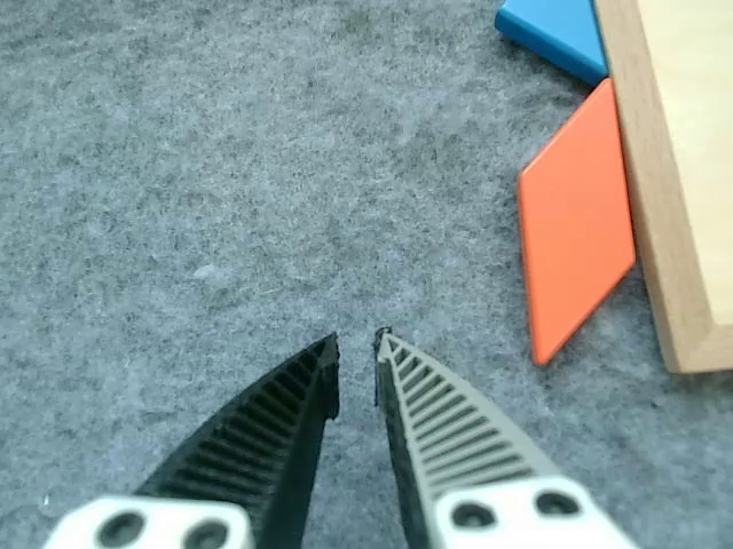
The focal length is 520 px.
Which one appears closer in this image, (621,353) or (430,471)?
(430,471)

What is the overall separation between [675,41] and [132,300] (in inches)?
6.65

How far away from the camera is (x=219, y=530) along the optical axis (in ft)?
0.238

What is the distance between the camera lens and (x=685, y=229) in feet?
0.414

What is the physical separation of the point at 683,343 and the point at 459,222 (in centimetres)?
6.1

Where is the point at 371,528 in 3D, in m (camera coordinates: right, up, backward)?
(0.001, -0.067, -0.136)

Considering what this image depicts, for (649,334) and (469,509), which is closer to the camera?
(469,509)

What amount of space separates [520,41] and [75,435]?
17.0 centimetres

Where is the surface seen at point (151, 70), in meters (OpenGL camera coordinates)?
(-0.069, 0.066, -0.168)

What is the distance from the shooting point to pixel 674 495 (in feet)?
0.408

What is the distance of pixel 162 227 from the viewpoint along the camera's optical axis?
0.158 meters

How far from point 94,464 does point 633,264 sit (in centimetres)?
15.8

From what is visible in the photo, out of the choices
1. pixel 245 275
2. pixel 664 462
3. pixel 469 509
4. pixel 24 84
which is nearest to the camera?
pixel 469 509

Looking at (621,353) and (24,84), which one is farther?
(24,84)

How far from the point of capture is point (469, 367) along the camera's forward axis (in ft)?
0.450

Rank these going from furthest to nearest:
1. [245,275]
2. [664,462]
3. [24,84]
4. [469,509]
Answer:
1. [24,84]
2. [245,275]
3. [664,462]
4. [469,509]

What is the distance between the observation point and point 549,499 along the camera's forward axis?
0.234 ft

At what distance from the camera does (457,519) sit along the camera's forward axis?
0.228 ft

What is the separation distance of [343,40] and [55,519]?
0.545 ft

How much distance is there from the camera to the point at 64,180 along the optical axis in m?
0.168

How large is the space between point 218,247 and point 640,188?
0.115m

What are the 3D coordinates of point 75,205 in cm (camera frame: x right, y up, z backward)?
(-9.3, 2.2, -16.6)

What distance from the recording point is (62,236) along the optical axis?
0.165 metres
